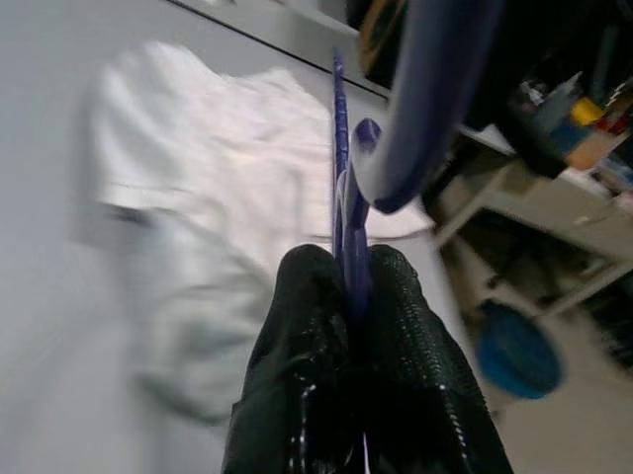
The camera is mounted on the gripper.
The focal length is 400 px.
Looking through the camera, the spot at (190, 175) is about 320 mm away.
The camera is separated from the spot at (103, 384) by 200 mm.
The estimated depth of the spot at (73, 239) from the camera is 240 mm.
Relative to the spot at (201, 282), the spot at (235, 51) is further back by 255 mm.
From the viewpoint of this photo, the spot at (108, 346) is 213 mm away.
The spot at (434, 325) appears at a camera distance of 65 mm.
